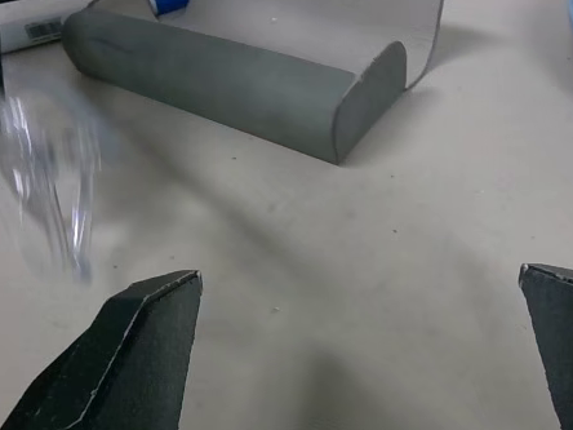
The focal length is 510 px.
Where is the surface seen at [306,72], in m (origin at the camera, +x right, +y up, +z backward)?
(0.007, 0.046, -0.166)

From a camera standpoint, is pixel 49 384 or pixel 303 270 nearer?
pixel 49 384

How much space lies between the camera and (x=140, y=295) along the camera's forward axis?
0.08 metres

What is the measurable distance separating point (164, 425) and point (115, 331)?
0.067 ft

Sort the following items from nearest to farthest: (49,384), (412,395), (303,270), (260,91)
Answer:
(49,384) → (412,395) → (303,270) → (260,91)

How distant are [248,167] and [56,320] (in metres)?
0.07

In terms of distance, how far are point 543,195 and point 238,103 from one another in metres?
0.10

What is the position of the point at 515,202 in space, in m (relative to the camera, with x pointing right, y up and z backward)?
(0.068, 0.004, -0.149)

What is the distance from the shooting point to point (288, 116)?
0.17 meters

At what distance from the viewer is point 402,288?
131mm

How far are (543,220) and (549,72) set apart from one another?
78 millimetres

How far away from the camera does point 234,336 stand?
0.408 feet

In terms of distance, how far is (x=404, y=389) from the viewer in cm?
11.1

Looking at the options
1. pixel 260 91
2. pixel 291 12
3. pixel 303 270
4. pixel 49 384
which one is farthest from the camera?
pixel 291 12

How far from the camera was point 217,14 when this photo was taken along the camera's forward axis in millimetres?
236

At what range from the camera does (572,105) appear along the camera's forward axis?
0.18 metres

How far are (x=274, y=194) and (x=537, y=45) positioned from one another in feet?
0.42

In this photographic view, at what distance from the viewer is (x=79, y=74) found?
0.730 ft

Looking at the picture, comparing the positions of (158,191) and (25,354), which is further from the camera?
(158,191)

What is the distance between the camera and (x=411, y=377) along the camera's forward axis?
4.45 inches

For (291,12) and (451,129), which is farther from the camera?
(291,12)

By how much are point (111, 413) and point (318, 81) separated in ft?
0.41

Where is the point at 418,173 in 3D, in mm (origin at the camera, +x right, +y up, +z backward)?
(42, 13, -161)
